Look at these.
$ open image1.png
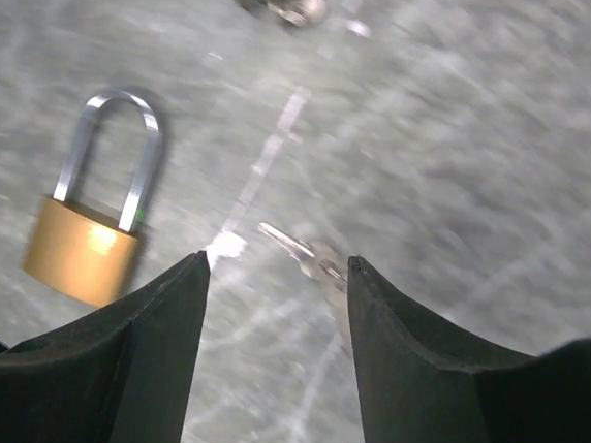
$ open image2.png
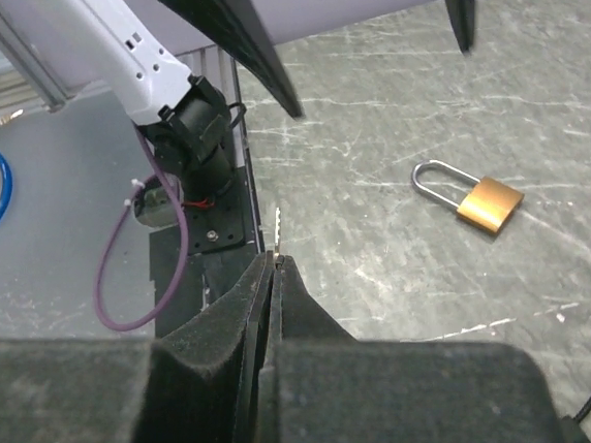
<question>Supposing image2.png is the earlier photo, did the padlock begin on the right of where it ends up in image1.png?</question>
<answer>yes</answer>
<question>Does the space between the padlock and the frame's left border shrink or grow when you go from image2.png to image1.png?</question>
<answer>shrink</answer>
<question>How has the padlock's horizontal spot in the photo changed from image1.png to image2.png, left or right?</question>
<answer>right</answer>
